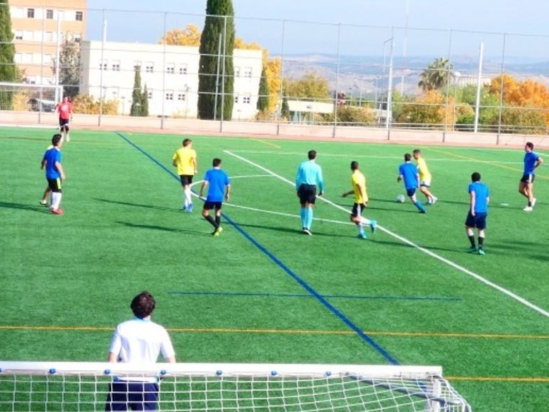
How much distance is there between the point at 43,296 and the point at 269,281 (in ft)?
13.2

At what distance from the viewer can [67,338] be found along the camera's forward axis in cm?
1406

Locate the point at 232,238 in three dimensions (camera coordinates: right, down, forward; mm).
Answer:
(-899, 703, 22648)

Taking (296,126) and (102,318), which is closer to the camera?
(102,318)

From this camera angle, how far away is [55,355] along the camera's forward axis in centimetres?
1327

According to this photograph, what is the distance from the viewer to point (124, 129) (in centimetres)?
5418

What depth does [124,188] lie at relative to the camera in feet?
98.2

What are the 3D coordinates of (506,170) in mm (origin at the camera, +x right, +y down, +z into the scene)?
(9405, -1451, 42664)

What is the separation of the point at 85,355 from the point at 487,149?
44.0m

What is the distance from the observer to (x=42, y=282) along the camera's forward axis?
17.5 metres

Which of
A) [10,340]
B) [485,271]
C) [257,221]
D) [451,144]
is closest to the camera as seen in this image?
[10,340]

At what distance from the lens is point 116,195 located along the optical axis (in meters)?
28.5

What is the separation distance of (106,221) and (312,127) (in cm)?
3605

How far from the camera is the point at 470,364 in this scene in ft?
44.9

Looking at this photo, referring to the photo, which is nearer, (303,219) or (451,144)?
(303,219)

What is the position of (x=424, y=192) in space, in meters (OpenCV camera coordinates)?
(4.25, -0.39, 29.76)

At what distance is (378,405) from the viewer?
11.8m

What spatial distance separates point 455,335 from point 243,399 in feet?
15.2

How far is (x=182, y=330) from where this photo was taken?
14.7 metres

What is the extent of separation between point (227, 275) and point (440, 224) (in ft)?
30.2

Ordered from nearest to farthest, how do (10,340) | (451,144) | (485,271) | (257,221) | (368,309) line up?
(10,340) → (368,309) → (485,271) → (257,221) → (451,144)

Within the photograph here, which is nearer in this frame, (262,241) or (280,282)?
(280,282)

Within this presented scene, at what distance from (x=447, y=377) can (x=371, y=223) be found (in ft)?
35.7
